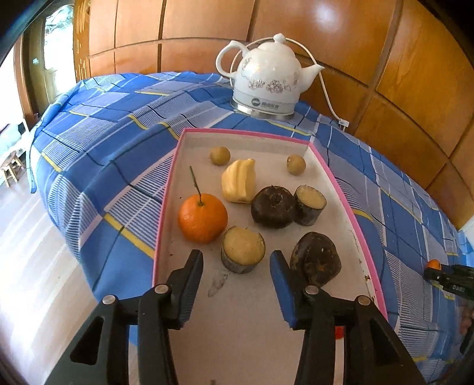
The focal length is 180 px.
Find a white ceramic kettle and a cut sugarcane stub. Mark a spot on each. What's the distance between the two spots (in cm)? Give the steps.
White ceramic kettle: at (267, 80), depth: about 28.3 cm
Cut sugarcane stub: at (243, 249), depth: about 13.0 cm
Offset across the image: about 27.6 cm
Depth offset = 28.3 - 13.0 = 15.3 cm
Distance = sqrt(offset across the image^2 + depth offset^2) = sqrt(27.6^2 + 15.3^2) = 31.6 cm
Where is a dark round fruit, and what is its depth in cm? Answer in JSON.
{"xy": [274, 207], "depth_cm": 16.2}
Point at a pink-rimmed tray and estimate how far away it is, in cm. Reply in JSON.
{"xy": [335, 184], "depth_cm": 19.6}
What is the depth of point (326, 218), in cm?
19.4
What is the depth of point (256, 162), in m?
0.236
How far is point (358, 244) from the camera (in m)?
0.154
